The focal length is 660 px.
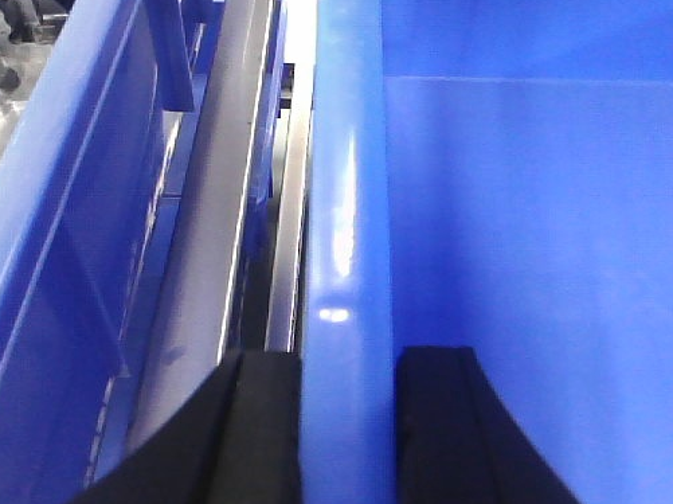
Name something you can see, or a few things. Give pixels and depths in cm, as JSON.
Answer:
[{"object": "dark metal rail", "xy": [212, 245], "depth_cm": 34.6}]

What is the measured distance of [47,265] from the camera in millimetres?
197

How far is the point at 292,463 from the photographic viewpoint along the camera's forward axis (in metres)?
0.087

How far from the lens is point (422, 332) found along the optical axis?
0.285 m

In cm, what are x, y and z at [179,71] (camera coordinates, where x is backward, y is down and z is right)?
(-39.5, -10.9, -9.5)

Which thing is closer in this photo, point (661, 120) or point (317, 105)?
point (317, 105)

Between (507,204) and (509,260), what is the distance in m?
0.028

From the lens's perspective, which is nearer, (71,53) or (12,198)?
(12,198)

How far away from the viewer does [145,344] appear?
12.68 inches

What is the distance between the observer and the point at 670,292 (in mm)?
294

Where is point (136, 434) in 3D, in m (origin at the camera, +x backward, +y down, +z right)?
(-0.288, 0.077, -0.084)

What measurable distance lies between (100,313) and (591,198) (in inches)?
8.89

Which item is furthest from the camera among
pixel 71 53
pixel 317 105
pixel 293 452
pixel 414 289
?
pixel 414 289

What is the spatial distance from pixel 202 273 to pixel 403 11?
0.530ft

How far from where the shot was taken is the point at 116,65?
24.3 cm

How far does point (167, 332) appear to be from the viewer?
12.59 inches

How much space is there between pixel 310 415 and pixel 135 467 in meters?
0.025

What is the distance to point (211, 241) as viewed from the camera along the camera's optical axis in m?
0.348
